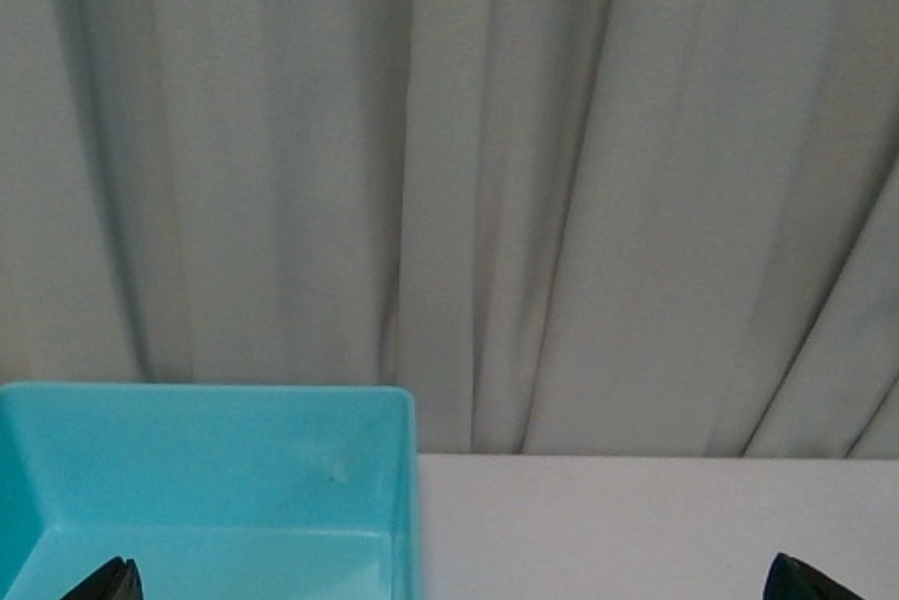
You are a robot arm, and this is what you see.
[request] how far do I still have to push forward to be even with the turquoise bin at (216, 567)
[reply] ~270 mm.
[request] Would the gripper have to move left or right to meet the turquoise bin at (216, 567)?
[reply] Left.
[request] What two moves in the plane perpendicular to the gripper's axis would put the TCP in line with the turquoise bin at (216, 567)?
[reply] Left 99 mm, down 244 mm.
